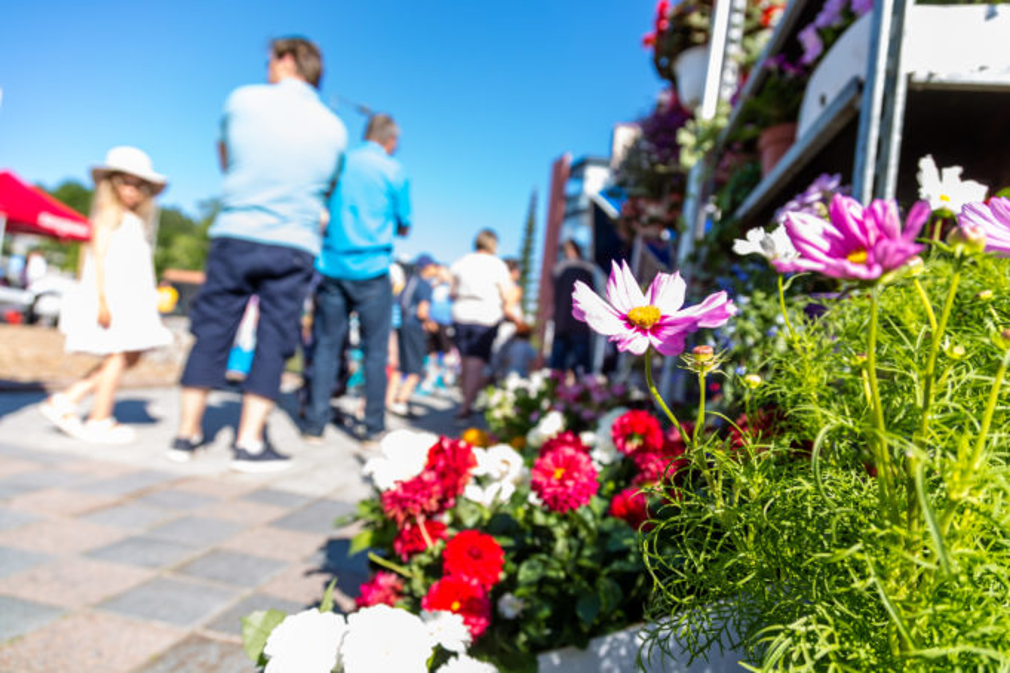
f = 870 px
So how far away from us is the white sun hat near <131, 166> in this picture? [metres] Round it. 4.0 m
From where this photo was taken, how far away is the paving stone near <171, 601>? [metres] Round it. 2.4 m
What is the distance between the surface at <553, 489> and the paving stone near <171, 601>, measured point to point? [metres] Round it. 1.2 m
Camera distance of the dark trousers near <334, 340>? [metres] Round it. 4.4 m
